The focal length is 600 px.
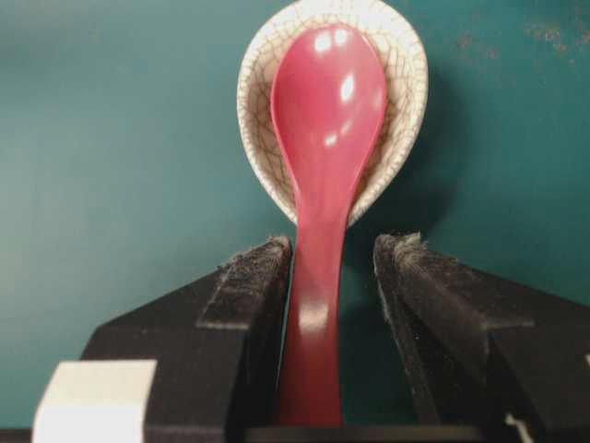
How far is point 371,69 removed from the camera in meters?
0.199

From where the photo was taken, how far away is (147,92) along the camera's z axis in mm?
240

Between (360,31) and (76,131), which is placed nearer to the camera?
(360,31)

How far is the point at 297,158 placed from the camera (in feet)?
0.626

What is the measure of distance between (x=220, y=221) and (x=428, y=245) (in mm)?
72

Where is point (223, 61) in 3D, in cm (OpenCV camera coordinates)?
(-2.8, -6.8, 24.3)

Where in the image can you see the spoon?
(324, 157)

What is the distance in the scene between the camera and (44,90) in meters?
0.247

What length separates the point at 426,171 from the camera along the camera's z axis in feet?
0.692

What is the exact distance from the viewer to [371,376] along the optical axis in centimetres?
18.3

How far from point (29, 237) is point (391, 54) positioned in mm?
144

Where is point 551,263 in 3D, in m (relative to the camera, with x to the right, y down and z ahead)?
(0.083, 0.011, 0.192)

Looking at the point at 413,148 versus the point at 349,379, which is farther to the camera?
the point at 413,148

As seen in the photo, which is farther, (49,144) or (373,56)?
(49,144)

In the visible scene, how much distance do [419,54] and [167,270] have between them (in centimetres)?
11.2

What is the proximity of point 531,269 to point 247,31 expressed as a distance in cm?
14.5

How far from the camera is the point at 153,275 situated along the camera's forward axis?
0.206 meters

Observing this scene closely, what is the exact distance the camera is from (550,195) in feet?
0.661
